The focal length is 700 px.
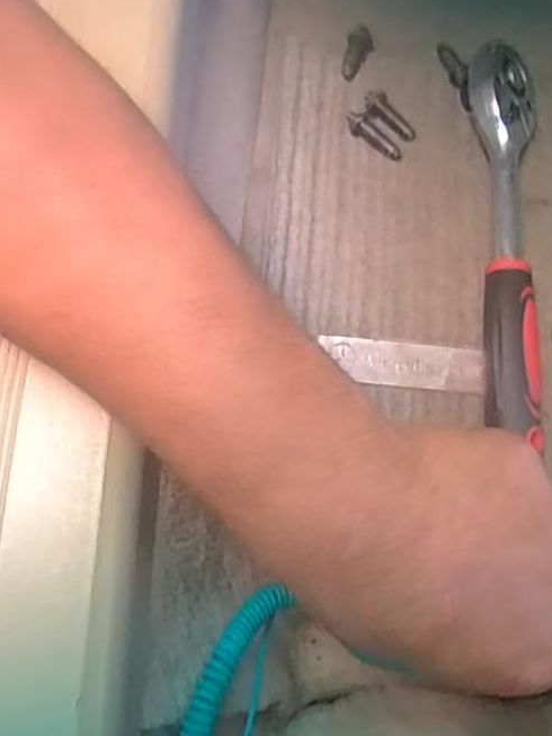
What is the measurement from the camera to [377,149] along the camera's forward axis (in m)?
0.397

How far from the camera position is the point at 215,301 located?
0.684ft

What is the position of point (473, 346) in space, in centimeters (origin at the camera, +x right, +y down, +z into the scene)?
(10.3, -1.2, 35.9)

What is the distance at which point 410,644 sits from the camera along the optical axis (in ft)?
0.736

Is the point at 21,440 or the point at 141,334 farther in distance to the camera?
the point at 21,440

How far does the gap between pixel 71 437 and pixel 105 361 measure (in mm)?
44

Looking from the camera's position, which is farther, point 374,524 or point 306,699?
point 306,699

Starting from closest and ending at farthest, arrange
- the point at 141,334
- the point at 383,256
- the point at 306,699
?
the point at 141,334
the point at 306,699
the point at 383,256

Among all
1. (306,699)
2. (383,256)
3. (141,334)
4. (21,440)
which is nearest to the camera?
(141,334)

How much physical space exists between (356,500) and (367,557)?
1.7 cm

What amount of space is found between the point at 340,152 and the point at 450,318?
0.122 m

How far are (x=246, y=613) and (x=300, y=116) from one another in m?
0.272

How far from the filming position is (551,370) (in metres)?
0.347

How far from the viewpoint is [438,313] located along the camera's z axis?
1.187 ft

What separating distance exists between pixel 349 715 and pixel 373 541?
0.465 ft

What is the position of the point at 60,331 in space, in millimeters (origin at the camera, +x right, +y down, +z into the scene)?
(-61, -11, 205)

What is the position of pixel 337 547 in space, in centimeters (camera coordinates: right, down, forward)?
(1.9, 5.1, 21.2)

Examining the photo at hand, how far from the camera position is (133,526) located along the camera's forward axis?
9.87 inches

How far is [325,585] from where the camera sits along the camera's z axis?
0.217 meters

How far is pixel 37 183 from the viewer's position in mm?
194

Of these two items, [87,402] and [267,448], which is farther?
[87,402]

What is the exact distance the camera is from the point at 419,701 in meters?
0.315

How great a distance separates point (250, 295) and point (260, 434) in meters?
0.043
